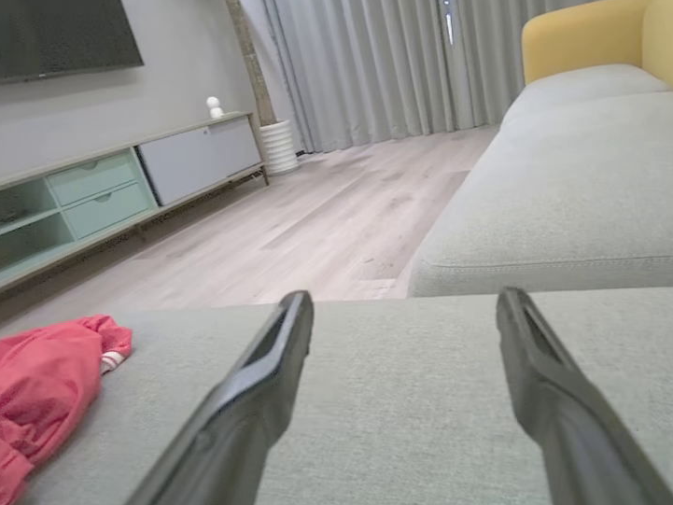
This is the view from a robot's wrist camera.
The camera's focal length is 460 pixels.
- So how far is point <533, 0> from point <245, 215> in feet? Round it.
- 8 feet.
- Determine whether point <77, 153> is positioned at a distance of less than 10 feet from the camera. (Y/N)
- Y.
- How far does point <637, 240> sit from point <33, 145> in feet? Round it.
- 8 feet.
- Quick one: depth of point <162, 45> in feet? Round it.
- 10 feet.
